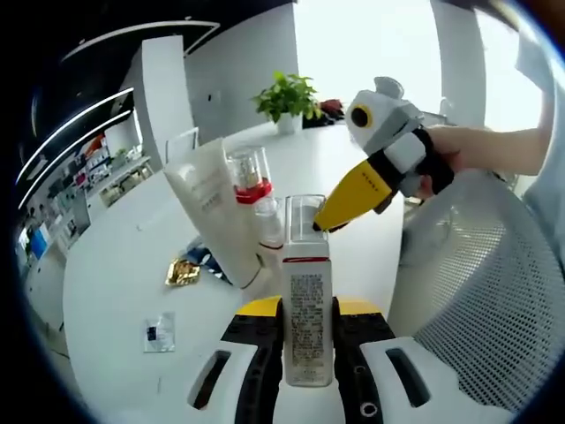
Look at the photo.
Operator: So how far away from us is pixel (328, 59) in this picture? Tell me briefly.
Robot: That's 1633 mm.
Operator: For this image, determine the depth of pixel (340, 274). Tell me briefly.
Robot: 239 mm from the camera.
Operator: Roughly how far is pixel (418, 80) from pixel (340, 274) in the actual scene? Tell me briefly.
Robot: Just about 2383 mm.
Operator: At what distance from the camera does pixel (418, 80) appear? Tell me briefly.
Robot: I'd say 1380 mm.
